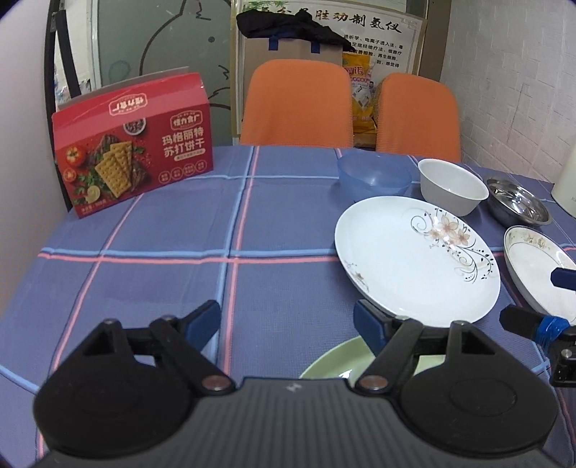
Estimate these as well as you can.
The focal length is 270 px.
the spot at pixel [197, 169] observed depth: 376 millimetres
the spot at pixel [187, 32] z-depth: 966 millimetres
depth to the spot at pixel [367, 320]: 125 millimetres
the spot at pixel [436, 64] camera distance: 1069 millimetres
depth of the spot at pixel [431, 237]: 289 millimetres
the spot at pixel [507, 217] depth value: 311 millimetres
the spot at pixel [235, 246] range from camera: 270 millimetres
